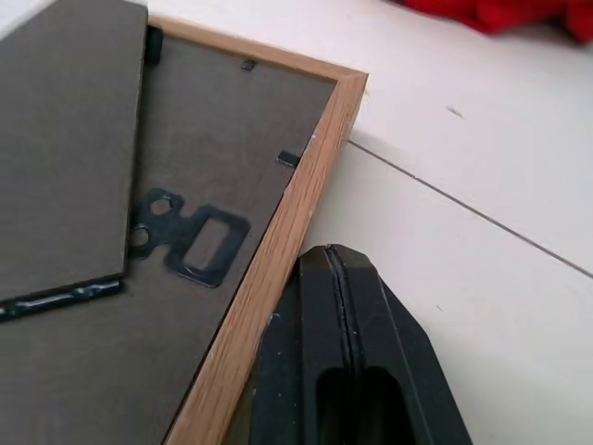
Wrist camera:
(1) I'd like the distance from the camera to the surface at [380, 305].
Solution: 67 mm
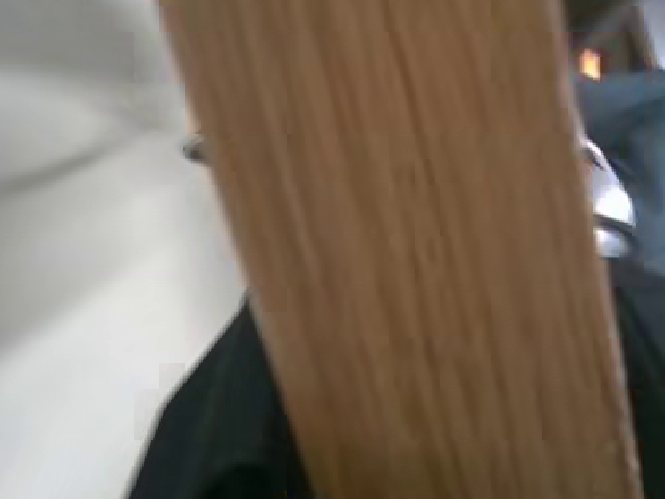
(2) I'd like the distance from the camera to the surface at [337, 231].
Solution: 60 mm
